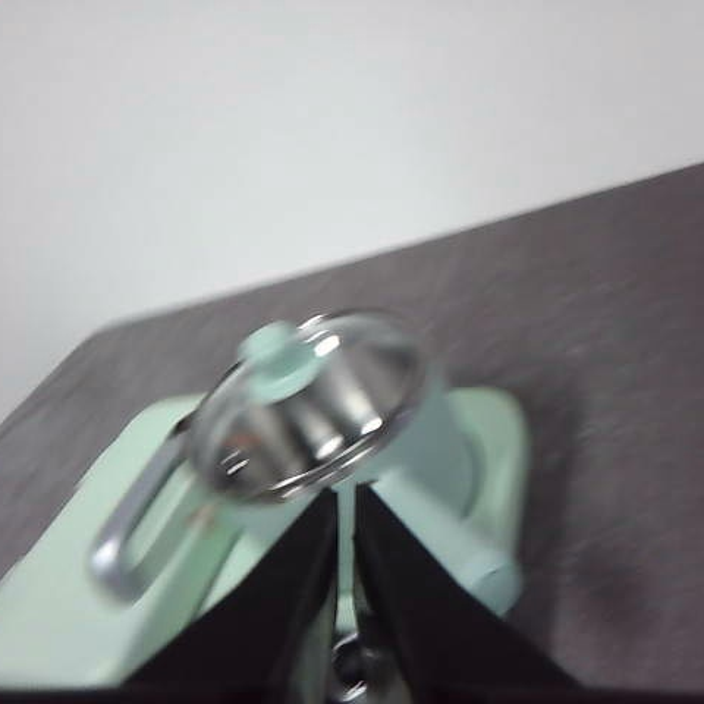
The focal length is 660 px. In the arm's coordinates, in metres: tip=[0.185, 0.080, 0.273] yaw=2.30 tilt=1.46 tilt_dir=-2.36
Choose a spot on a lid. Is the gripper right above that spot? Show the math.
Lid: at (310, 404)
Spot straight below the gripper: below the picture
Gap right in the picture ≈ -0.080 m
Gap up in the picture ≈ 0.243 m
Picture right, in the arm's axes = (cos(yaw), sin(yaw)) = (cos(2.30), sin(2.30)) = (-0.666, 0.746)
Picture up, in the arm's axes = (-sin(yaw), cos(yaw)) = (-0.746, -0.666)
Move = gap right × picture right + gap up × picture up = -0.080 × (-0.666, 0.746) + 0.243 × (-0.746, -0.666) = (-0.128, -0.222) m
New position = tip + move = (0.185, 0.080) + (-0.128, -0.222) = (0.057, -0.142) m
Length of the move = √((-0.128)² + (-0.222)²) = 0.256 m
Lined up (within 0.02 m)? 0.256 ≥ 0.02, so no
